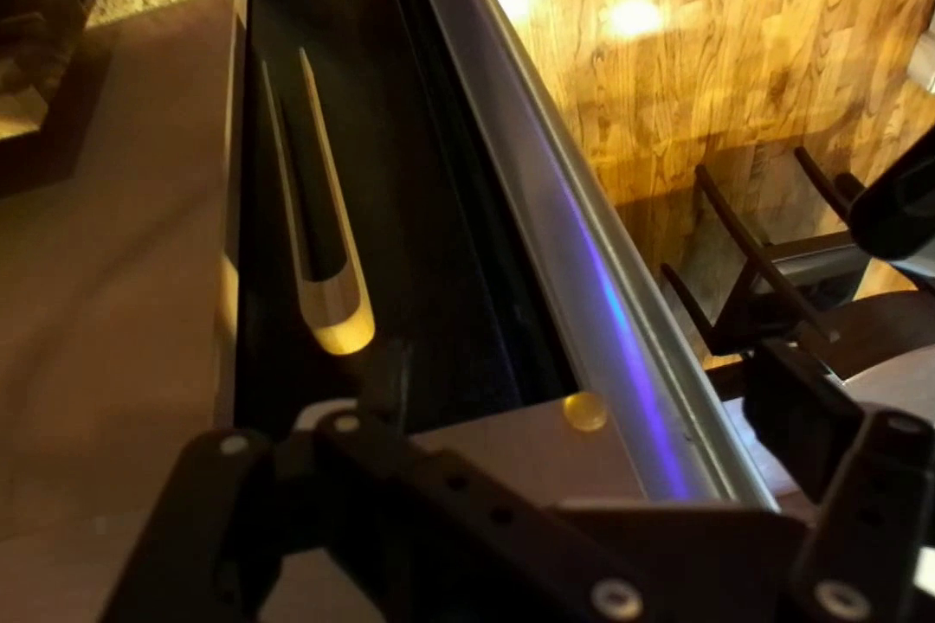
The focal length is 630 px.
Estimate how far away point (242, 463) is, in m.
0.102
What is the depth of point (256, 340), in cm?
26.5
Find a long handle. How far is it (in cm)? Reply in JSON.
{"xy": [344, 320], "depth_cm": 24.5}
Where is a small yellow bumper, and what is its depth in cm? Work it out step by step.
Location: (584, 412)
Opposite edges: (563, 411), (607, 411)
Size in the image = 607 - 563 = 44 px
Physical size ≈ 1.2 cm
Distance from the camera = focal length × physical size / size in the image = 630 × 1.2 / 44 = 17.2 cm
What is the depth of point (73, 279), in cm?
28.7
